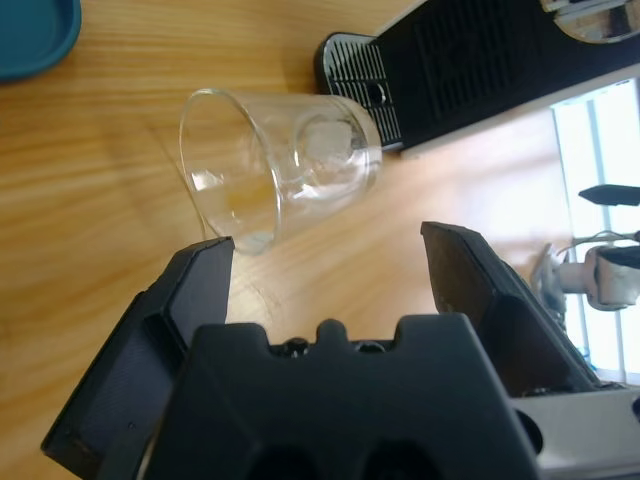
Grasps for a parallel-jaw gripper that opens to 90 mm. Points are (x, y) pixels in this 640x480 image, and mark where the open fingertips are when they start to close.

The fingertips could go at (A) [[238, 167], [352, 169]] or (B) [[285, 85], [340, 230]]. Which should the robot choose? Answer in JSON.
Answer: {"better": "B", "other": "too_narrow"}

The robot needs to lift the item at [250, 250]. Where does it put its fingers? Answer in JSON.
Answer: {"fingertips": [[269, 94], [334, 232]]}

